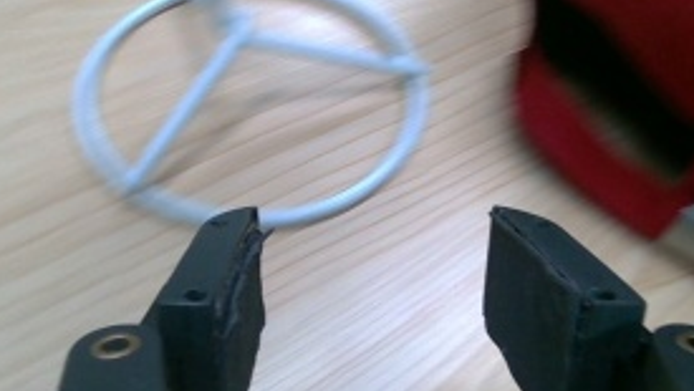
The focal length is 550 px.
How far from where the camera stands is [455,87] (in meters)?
0.23

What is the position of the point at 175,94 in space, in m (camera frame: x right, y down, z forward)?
(-0.069, -0.041, 0.219)

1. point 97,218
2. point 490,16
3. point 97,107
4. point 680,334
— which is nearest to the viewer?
point 680,334

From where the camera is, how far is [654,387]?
0.07 metres

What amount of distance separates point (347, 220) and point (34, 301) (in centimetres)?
10.5

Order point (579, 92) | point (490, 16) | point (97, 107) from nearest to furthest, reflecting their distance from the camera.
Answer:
point (97, 107) < point (579, 92) < point (490, 16)

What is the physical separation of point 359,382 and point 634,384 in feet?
0.33

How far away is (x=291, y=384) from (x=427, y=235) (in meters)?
0.07

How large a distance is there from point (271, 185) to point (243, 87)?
0.05m

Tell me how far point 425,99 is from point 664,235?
10.0cm

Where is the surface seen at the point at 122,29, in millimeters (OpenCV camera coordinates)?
(-97, -72, 233)

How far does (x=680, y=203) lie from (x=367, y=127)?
0.372ft

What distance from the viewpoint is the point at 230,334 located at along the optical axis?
0.07m

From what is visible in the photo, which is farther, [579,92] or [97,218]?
[579,92]

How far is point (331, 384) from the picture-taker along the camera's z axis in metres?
0.16

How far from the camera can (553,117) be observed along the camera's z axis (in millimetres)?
218

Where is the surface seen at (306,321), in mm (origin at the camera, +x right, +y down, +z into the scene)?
(-13, 40, 170)

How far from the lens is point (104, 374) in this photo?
6.1 cm

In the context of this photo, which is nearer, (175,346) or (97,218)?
(175,346)

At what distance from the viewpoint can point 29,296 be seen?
166 mm

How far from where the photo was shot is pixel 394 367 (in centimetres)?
16.4

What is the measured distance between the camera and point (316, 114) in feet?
0.72

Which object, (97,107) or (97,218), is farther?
(97,107)
